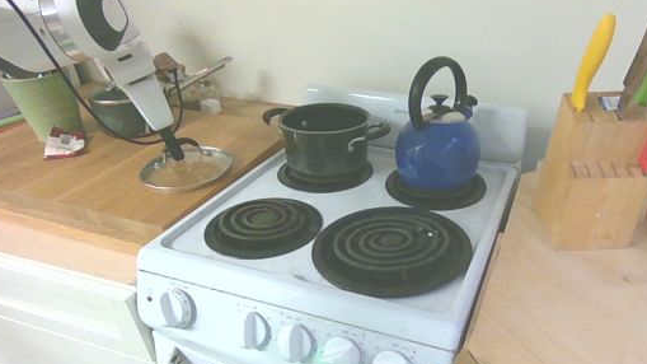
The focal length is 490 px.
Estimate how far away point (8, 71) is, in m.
0.667
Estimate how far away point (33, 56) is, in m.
0.657
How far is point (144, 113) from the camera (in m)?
0.766
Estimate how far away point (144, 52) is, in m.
0.763
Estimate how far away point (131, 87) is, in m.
0.751
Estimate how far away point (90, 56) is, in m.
0.685
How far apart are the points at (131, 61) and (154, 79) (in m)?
0.039
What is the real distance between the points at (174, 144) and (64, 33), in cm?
26.7
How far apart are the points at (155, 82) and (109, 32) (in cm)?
10.2
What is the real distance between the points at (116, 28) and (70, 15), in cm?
5.5
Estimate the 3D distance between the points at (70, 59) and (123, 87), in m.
0.083
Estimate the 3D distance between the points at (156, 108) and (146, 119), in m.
0.022
